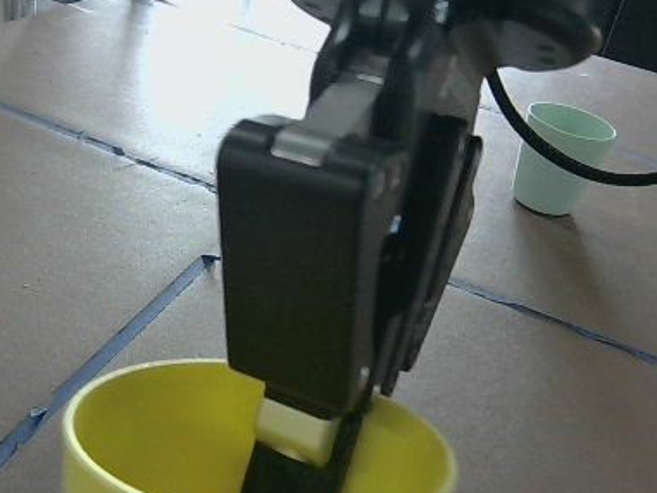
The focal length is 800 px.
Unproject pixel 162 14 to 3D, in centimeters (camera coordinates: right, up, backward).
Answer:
(-21.4, 30.1, -101.2)

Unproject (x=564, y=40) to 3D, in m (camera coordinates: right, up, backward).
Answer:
(0.055, 0.048, -0.188)

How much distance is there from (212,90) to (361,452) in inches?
25.74

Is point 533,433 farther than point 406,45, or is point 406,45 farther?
point 533,433

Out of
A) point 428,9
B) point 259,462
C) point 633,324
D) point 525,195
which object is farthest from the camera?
point 525,195

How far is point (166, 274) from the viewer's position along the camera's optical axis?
0.53m

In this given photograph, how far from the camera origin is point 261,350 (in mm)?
195

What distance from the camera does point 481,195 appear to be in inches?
29.20

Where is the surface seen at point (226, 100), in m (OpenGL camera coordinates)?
(-0.104, 0.149, -0.809)

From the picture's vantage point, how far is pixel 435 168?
0.20m

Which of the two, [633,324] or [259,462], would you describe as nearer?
[259,462]

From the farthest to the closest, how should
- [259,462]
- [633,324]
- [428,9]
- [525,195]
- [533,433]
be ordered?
1. [525,195]
2. [633,324]
3. [533,433]
4. [259,462]
5. [428,9]

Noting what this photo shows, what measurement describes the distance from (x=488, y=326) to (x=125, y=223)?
0.877 ft

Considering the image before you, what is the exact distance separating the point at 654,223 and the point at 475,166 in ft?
1.99

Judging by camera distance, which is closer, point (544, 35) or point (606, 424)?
point (544, 35)

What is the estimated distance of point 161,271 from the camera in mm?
536

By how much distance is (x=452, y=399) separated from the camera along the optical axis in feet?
1.61

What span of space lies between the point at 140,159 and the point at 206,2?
510mm

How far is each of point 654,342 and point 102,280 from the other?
0.39 m

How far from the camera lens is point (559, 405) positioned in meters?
0.51

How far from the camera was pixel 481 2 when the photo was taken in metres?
0.18

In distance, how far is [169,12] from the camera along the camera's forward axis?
3.337ft

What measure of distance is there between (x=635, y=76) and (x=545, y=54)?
1113 millimetres
